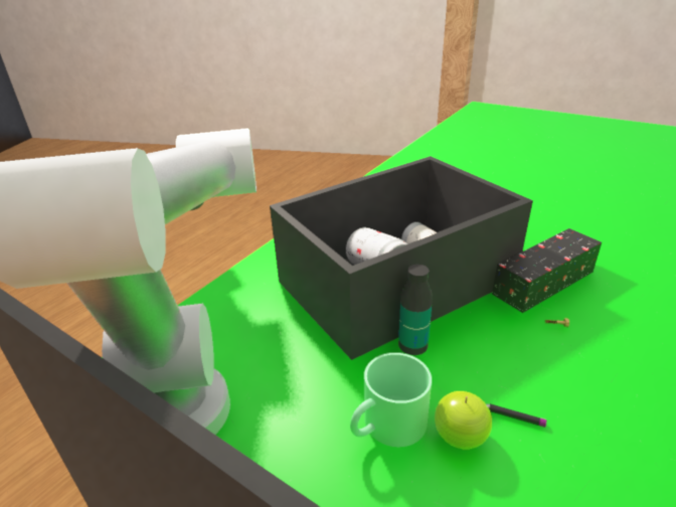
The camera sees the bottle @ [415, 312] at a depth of 743 millimeters.
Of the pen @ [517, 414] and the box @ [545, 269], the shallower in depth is the pen.
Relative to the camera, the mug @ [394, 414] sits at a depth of 617 millimeters.
